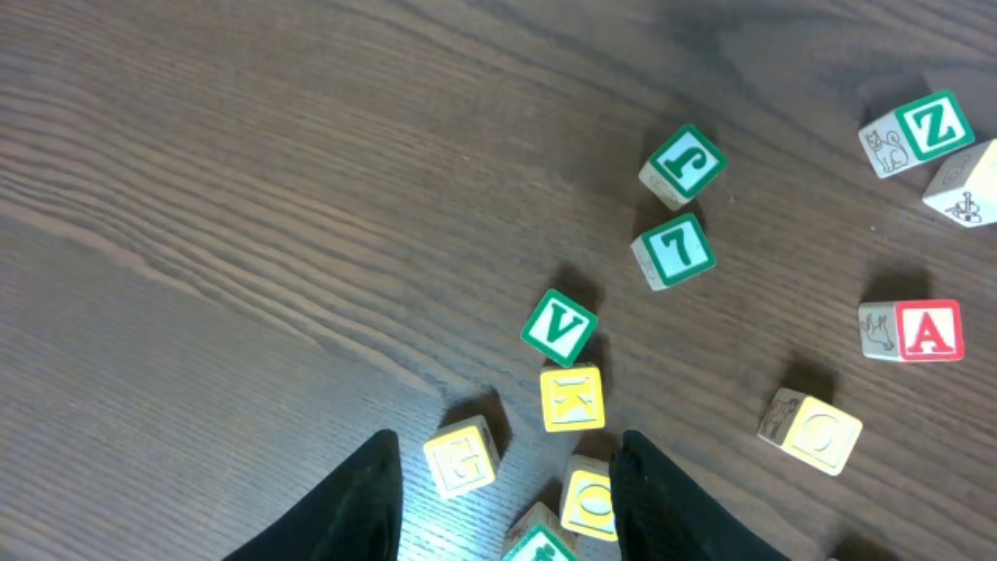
Spin the picture half a turn in its own plane. Which side of the yellow-edged block seen at [569, 384] is the yellow block seen at [807, 427] on then, left or right?
A: left B: right
Answer: A
If the gripper is at the image centre, which way, left or right, must it move in the image to get away from the yellow block seen at [807, 427]?
A: right B: left
Answer: B
